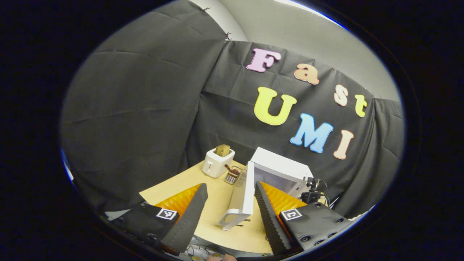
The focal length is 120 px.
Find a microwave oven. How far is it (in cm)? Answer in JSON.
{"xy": [280, 170], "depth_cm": 58.4}
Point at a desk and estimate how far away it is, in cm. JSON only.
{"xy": [213, 202], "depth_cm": 52.3}
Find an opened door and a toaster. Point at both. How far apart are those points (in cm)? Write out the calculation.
Opened door: at (242, 197), depth ≈ 35.9 cm
Toaster: at (217, 162), depth ≈ 69.3 cm
Gap across the image ≈ 14.5 cm
Depth gap = 69.3 - 35.9 = 33.4 cm
Distance = √(gap across the image² + depth gap²) = √(14.5² + 33.4²) = 36.4 cm
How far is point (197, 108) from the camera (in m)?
1.061
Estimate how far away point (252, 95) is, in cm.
97.6
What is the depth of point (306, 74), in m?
0.802
